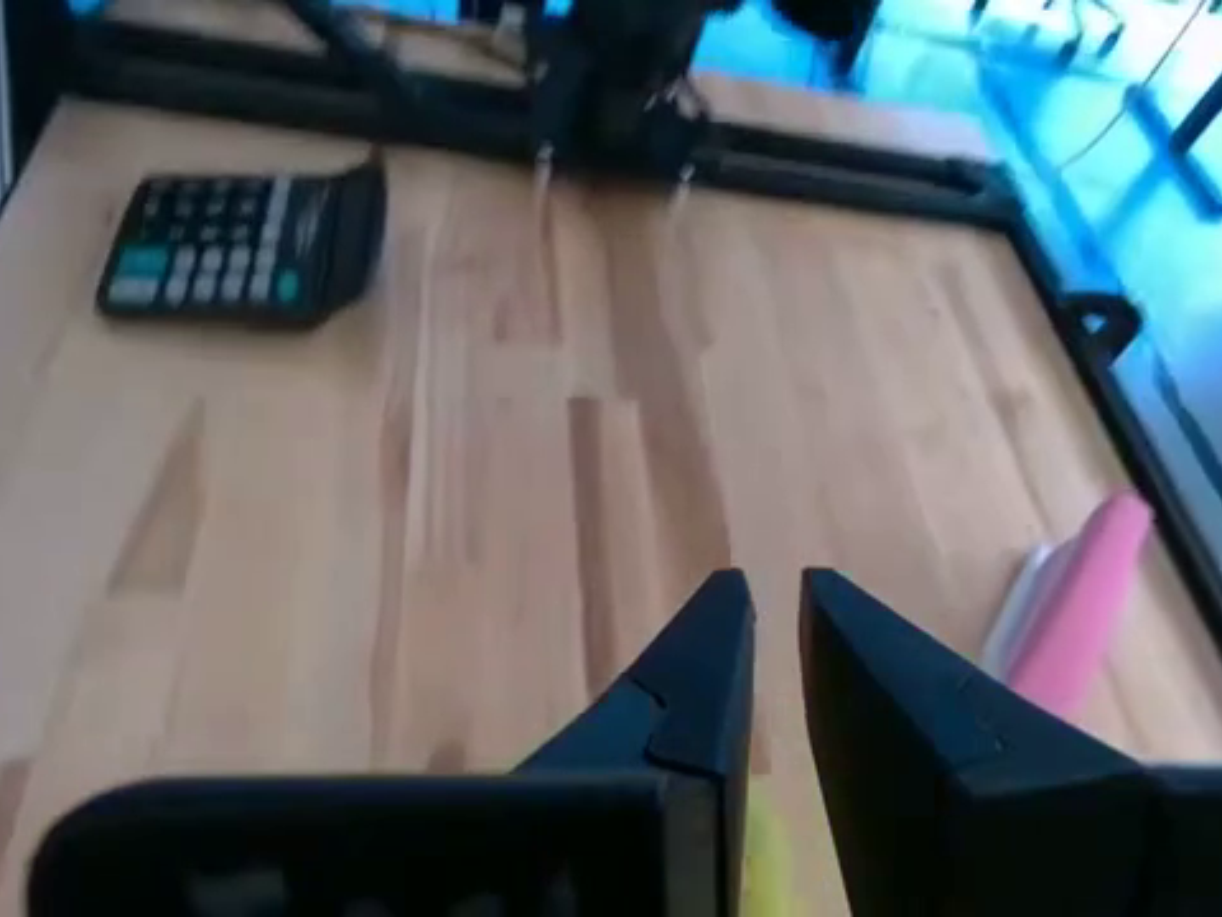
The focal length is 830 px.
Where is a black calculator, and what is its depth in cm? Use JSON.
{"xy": [245, 243], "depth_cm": 47.1}
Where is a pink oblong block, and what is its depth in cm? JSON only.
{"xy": [1073, 592], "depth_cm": 43.6}
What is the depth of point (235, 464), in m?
0.42
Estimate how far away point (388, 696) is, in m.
0.37
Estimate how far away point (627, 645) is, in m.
0.42
